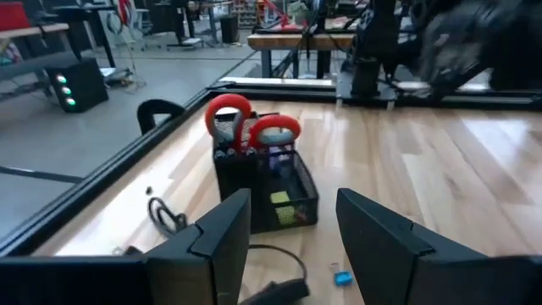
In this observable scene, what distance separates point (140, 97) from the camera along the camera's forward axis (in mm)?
3203

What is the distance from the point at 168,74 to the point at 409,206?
4.130m

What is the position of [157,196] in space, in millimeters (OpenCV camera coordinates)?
(-151, 55, 359)

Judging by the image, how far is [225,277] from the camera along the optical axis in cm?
6.9

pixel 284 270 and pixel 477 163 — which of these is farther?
pixel 477 163

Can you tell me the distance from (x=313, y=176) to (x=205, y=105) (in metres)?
0.367

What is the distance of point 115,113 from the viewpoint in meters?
2.817

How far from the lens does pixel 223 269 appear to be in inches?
2.63

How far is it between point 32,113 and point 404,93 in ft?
12.127

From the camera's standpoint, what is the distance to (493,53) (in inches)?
8.29

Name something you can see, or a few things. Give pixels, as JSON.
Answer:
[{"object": "black cord", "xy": [166, 215]}]

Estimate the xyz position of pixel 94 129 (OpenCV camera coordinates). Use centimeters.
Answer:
(-166.5, -23.8, 254.1)

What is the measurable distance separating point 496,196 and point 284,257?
0.907 ft

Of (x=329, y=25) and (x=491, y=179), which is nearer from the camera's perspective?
(x=491, y=179)

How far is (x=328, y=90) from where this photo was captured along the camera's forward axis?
0.653 meters

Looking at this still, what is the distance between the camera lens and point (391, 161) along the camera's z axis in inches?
16.16

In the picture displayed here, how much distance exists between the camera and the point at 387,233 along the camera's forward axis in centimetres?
6.9
